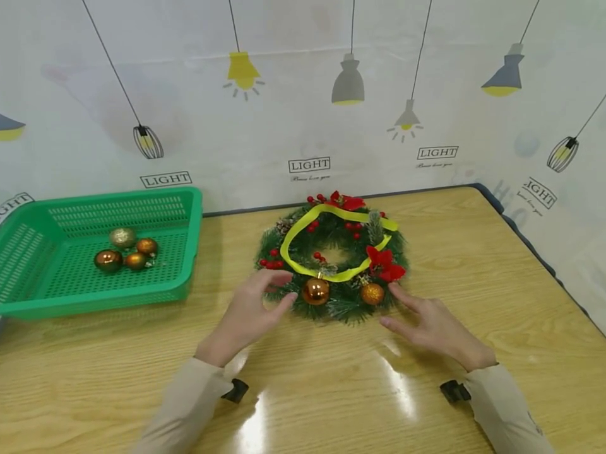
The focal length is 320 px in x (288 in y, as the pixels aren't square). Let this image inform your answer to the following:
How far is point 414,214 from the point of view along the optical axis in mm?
708

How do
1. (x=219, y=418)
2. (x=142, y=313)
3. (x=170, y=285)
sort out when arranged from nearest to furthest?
(x=219, y=418) → (x=170, y=285) → (x=142, y=313)

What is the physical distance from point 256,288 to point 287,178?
1.130ft

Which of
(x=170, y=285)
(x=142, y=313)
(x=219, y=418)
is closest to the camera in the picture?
(x=219, y=418)

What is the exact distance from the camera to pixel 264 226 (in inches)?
28.46

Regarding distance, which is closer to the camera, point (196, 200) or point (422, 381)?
point (422, 381)

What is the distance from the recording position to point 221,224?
723 mm

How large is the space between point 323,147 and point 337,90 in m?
0.127

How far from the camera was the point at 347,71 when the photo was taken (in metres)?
0.563

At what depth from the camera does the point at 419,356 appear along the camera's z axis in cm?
49.4

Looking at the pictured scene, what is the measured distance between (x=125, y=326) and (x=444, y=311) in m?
0.521

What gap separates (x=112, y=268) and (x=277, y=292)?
329 mm

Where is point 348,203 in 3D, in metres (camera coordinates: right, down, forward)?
(0.092, -0.054, 0.639)

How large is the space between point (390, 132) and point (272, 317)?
18.83 inches

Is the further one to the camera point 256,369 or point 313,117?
point 313,117

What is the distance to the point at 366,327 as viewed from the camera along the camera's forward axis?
1.751ft

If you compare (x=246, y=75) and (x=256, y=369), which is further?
(x=246, y=75)

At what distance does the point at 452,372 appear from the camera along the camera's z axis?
1.558 ft

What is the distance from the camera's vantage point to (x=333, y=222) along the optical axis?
655 mm

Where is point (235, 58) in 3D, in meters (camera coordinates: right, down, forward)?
(-0.108, -0.302, 0.518)

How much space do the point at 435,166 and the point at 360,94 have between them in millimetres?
273

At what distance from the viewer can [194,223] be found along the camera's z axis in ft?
1.915

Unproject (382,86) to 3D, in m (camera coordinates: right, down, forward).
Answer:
(0.149, -0.294, 0.588)
